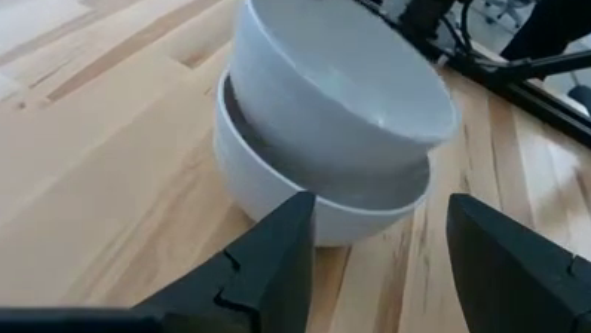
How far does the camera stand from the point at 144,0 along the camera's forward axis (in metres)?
0.467

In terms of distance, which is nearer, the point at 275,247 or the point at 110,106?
the point at 275,247

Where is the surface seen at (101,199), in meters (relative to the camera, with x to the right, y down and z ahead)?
(-0.112, 0.019, 0.295)

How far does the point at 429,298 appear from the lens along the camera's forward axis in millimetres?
341

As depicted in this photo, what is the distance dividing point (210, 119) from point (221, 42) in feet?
0.393

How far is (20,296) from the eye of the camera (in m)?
0.241

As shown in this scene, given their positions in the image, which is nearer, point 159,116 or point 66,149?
point 66,149

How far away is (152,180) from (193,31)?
20.0 centimetres

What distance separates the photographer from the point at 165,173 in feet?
1.076

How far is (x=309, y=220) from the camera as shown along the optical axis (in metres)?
0.095

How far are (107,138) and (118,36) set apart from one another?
124 millimetres

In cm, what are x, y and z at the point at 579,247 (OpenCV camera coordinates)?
(29.0, 8.3, 46.7)

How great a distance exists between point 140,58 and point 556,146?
0.541 m

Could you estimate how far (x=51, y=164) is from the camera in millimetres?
299

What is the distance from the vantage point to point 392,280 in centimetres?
34.0

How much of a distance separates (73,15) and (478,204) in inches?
15.80

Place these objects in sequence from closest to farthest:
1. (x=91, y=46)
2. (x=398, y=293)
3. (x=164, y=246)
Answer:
(x=164, y=246), (x=398, y=293), (x=91, y=46)

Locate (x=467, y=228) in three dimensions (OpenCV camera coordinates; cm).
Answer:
(3.3, 1.2, 9.0)

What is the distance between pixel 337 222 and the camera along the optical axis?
26.3 cm

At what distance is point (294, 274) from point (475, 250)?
33mm

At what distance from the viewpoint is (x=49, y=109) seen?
32.8cm

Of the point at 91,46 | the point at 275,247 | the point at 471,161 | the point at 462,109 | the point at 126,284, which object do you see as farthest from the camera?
the point at 462,109

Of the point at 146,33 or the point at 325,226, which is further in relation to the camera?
the point at 146,33
